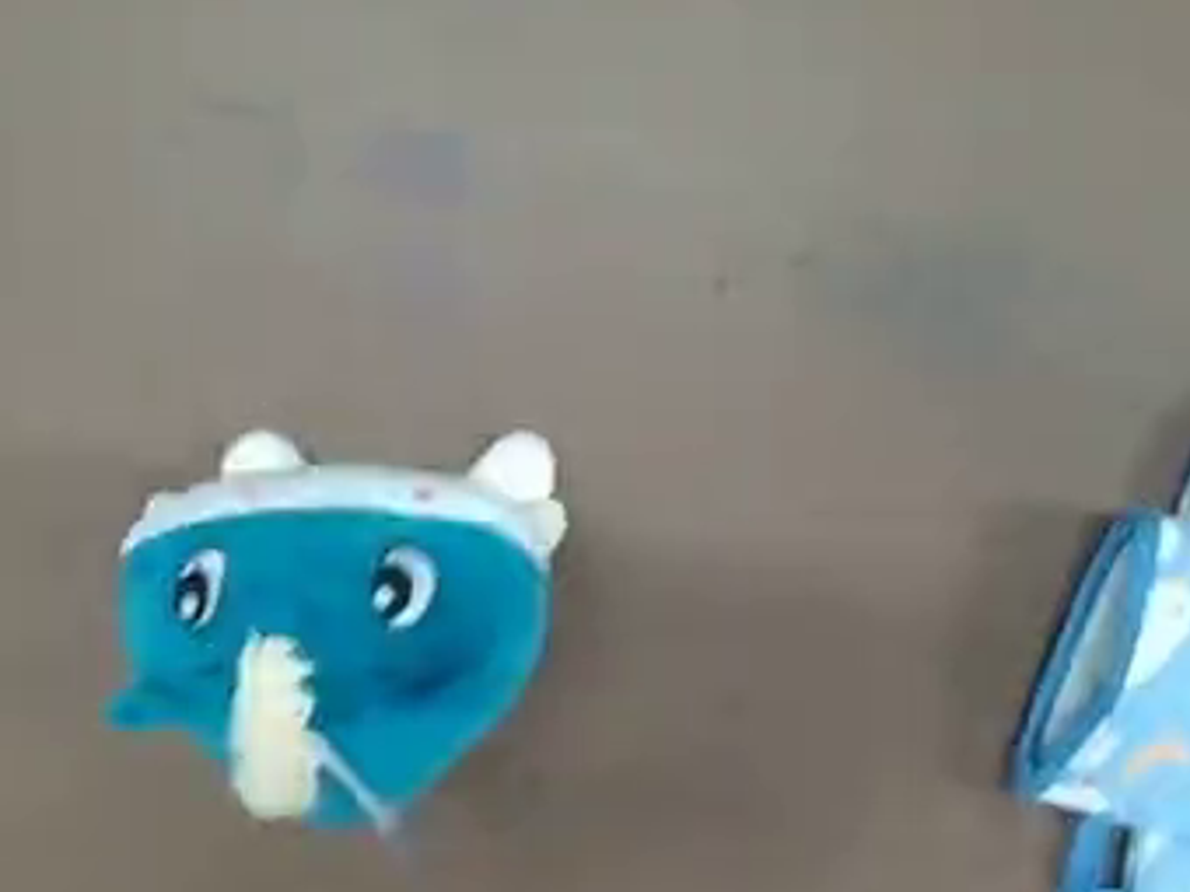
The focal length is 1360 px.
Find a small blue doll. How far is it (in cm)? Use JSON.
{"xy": [334, 620], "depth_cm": 39.2}
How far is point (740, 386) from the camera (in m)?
0.559
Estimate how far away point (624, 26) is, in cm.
53.1
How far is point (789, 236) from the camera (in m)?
0.547
